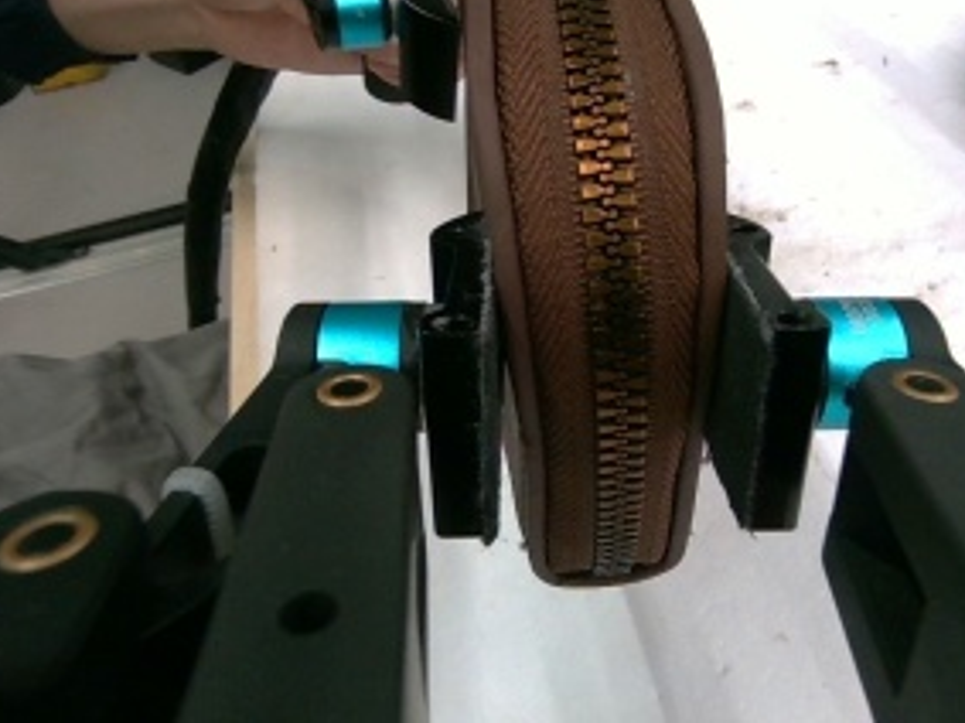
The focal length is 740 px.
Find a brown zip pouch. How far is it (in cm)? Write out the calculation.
Pixel: (591, 100)
Edges: (493, 252), (724, 235)
Size in pixels = √((724 − 493)² + (252 − 235)²) = 232 px
Actual size ≈ 2.8 cm
Depth = focal length × actual size ÷ size in pixels = 740 × 2.8 ÷ 232 = 8.9 cm
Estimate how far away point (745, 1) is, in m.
0.39
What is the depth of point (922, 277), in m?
0.23
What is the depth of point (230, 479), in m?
0.07
